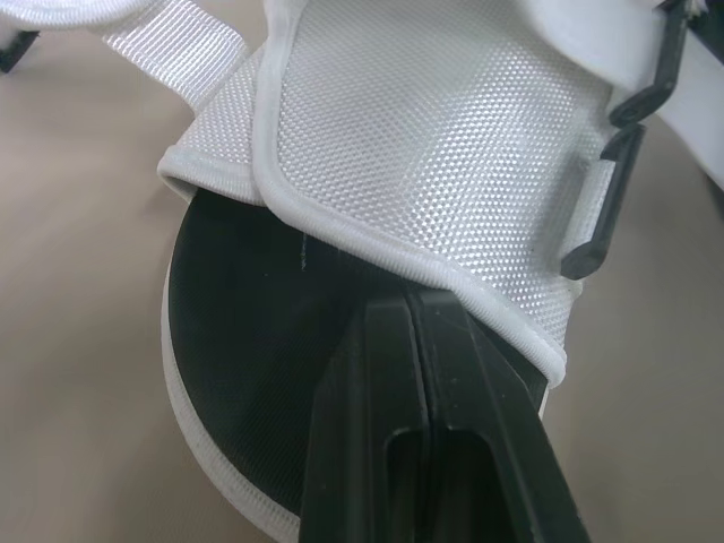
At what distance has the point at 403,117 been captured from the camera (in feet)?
0.320

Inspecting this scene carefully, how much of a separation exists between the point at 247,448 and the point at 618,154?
104 millimetres

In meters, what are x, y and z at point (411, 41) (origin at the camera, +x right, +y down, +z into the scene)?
(0.011, -0.054, 0.104)

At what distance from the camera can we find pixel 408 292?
84mm

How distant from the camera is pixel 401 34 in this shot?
10.5cm

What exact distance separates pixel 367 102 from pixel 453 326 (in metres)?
0.057

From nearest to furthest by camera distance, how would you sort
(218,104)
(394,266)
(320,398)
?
(320,398)
(394,266)
(218,104)

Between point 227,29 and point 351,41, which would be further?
point 227,29

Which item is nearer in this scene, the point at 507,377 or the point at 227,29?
the point at 507,377

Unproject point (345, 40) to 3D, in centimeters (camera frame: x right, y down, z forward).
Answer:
(-0.4, -5.7, 10.8)

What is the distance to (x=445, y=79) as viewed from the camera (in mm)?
99

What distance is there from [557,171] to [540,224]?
0.014 meters

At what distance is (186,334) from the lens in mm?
102

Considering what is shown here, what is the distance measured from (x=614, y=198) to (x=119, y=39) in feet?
0.507

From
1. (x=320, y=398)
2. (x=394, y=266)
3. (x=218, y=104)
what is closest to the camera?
(x=320, y=398)

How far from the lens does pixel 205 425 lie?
0.093 m

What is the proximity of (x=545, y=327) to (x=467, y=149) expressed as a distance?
42mm

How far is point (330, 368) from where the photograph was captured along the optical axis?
6.8cm

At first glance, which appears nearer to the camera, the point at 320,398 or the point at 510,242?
the point at 320,398

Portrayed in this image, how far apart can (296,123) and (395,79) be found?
0.081ft

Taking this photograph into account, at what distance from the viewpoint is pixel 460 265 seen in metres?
0.089

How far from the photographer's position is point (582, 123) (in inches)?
4.16

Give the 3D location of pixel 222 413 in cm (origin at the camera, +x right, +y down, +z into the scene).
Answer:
(-3.0, 3.0, 9.4)
